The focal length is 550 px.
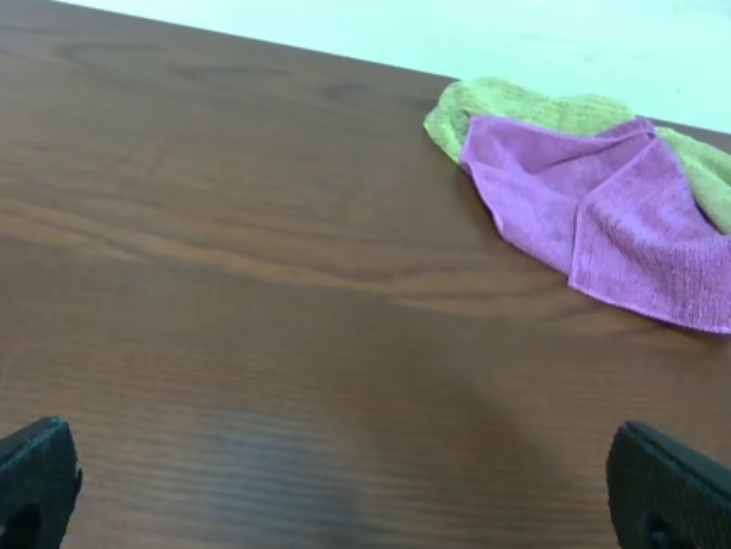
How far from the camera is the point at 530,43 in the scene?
1.940ft

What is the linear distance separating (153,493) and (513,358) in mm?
203

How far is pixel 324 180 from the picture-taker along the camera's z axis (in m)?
0.410

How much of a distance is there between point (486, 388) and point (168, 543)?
17.4 cm

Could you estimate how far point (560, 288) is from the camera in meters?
0.378

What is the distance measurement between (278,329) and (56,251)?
0.446 feet

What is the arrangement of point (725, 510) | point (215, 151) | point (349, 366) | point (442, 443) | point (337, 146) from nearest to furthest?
point (725, 510) < point (442, 443) < point (349, 366) < point (215, 151) < point (337, 146)

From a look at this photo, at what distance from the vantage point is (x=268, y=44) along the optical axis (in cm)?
56.4

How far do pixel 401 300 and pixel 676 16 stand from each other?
18.87 inches

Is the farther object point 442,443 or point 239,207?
point 239,207

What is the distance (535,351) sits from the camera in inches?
13.02

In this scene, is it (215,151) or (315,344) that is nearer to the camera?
(315,344)

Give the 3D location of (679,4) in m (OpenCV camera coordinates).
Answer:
(0.322, -0.278, 0.572)

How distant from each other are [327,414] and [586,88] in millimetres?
520

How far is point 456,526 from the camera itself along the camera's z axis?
244 mm

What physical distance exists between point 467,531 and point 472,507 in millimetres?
11

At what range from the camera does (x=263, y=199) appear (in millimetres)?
377

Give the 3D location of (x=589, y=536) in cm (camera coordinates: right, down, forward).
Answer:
(10.1, 11.8, 25.5)

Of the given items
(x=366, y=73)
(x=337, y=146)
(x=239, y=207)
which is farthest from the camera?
(x=366, y=73)

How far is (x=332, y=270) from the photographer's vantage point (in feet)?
1.121

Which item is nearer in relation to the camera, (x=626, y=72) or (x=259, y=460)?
(x=259, y=460)

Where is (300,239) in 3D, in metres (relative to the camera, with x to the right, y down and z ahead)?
(-0.043, -0.023, 0.355)

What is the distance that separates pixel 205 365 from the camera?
27.3 cm
